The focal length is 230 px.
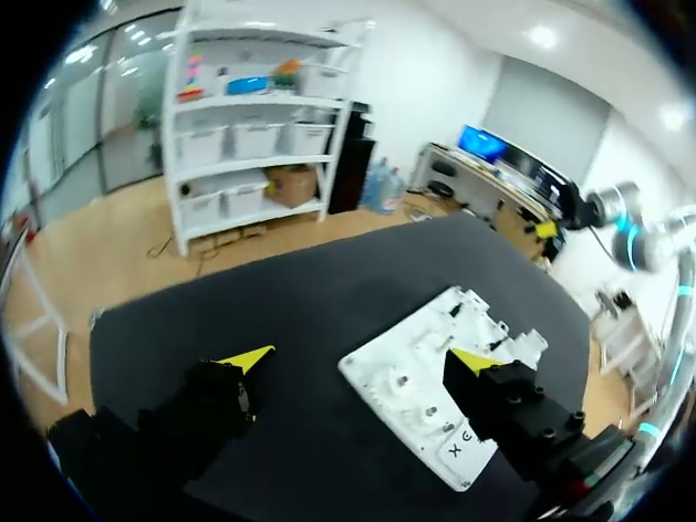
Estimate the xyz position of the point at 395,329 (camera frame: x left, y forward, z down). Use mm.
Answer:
(-71, 334, 102)

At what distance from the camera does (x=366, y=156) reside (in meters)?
1.743

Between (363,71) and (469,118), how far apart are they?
5.798ft

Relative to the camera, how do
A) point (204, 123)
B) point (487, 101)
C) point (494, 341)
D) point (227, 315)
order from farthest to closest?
point (487, 101) → point (204, 123) → point (494, 341) → point (227, 315)

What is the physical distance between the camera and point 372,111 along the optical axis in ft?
6.131

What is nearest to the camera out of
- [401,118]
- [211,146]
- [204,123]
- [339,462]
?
[339,462]

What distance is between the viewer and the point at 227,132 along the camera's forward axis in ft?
3.792

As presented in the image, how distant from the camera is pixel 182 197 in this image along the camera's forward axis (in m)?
1.108

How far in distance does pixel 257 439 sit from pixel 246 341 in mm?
129

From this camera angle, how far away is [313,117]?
1.642m

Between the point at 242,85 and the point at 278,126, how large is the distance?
0.356 meters

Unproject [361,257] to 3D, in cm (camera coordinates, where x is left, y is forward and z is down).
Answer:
(-2.6, 46.4, -0.8)

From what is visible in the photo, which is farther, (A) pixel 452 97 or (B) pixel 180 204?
(A) pixel 452 97

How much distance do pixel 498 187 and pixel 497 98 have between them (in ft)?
5.410

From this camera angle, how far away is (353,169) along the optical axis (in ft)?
5.806

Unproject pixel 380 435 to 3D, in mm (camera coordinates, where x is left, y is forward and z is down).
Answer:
(-35, 214, 202)

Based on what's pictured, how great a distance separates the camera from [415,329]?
0.342 meters

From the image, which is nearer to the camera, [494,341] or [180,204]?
[494,341]

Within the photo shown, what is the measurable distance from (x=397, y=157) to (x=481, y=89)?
1716 millimetres

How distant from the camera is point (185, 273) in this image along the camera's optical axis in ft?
3.774

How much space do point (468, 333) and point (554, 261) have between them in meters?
2.824

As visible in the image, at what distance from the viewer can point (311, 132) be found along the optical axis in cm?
133.2

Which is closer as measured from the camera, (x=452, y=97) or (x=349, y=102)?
(x=349, y=102)
